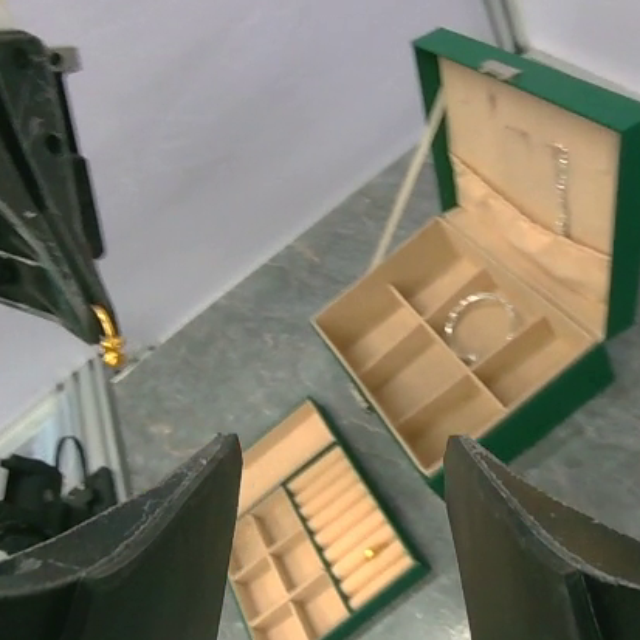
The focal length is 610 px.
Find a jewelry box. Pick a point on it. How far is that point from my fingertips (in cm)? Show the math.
Where the fingertips would meet: pixel (342, 450), depth ≈ 14.9 cm
Jewelry box: pixel (474, 332), depth ≈ 57.7 cm
Forward = object depth − fingertip depth = 57.7 − 14.9 = 42.8 cm
Right of the fingertips ≈ 12.0 cm
Down from the fingertips ≈ -5.3 cm
Straight-line distance = √(forward² + right² + down²) = √(42.8² + 12.0² + (-5.3)²) = 44.8 cm
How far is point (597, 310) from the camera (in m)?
0.46
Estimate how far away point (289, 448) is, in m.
0.61
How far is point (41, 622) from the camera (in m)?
0.05
